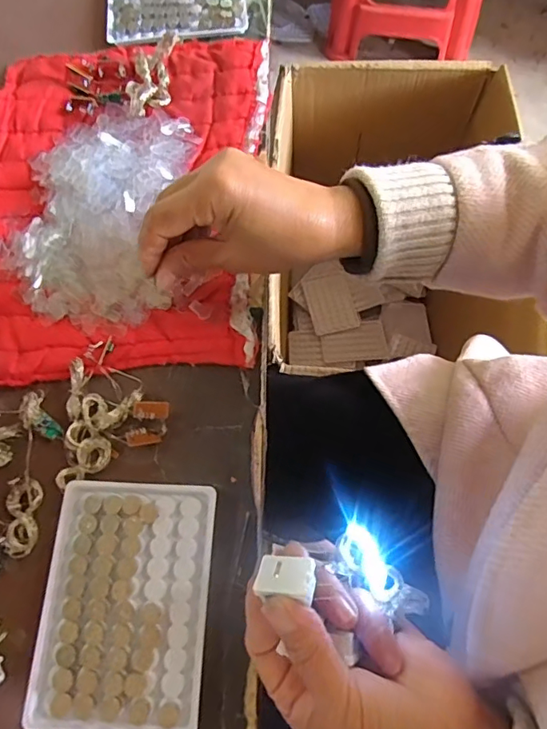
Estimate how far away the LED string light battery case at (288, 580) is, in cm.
24.4
